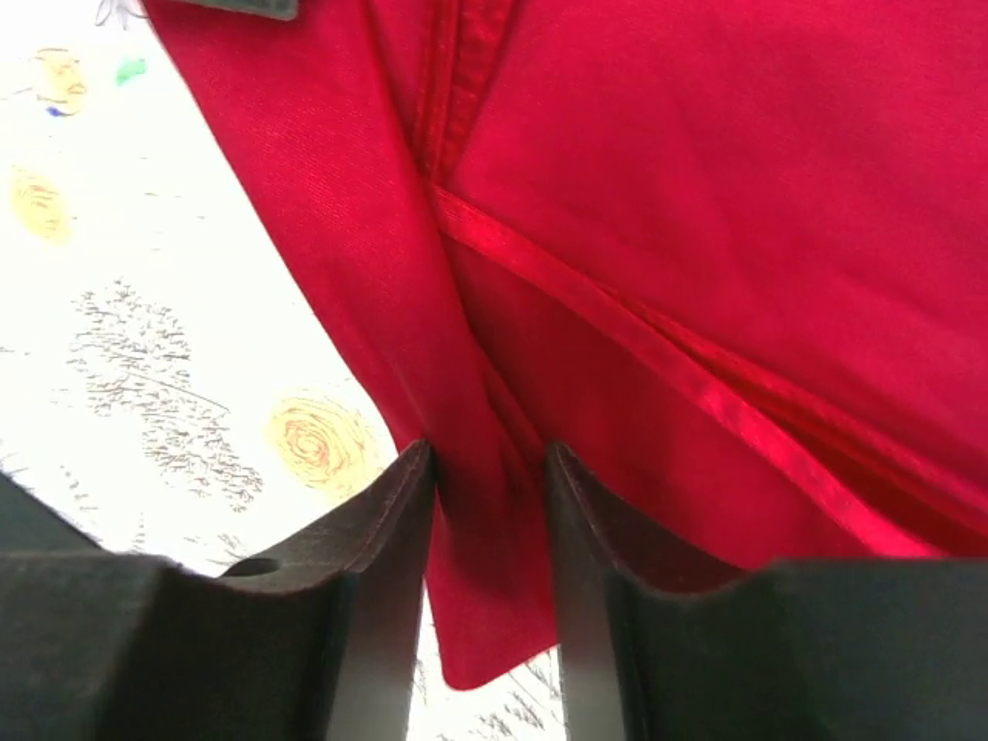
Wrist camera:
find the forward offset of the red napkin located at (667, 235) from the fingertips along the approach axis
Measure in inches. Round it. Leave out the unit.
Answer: 1
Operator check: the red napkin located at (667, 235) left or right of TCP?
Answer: right
